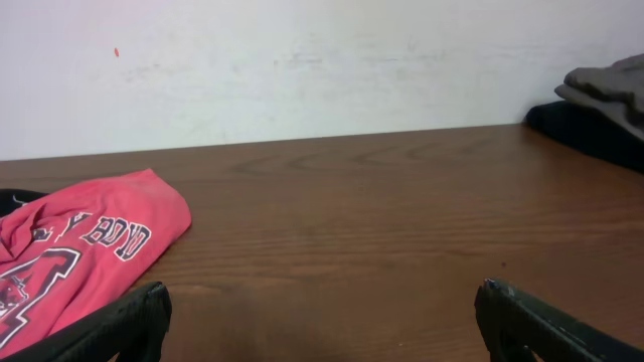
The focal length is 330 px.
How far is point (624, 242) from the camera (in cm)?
37.4
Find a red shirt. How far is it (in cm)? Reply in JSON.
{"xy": [86, 236], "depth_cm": 35.3}
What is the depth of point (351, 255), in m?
0.355
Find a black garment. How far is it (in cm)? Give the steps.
Position in the image: (576, 125)
Endpoints: (581, 151), (599, 112)
Size in the image = √((599 − 581)² + (151 − 112)²) = 43 px
Real size ≈ 7.5 cm
Distance from the camera = focal length × real size ÷ size in the image = 330 × 7.5 ÷ 43 = 57.6 cm
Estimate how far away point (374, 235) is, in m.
0.383
